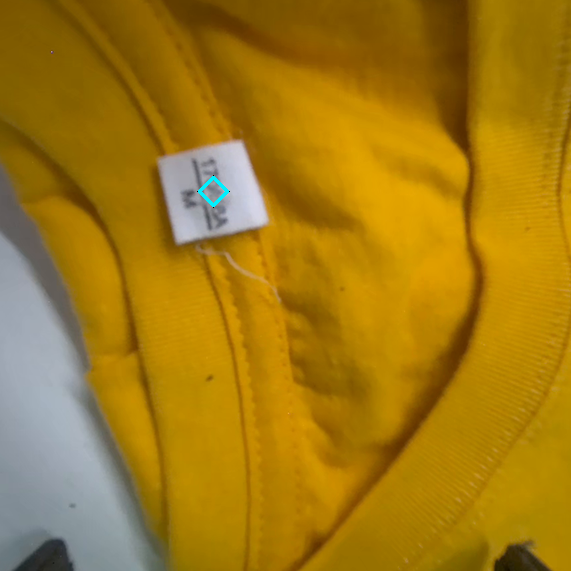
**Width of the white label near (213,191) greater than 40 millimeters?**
No.

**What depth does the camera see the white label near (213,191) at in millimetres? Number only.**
83

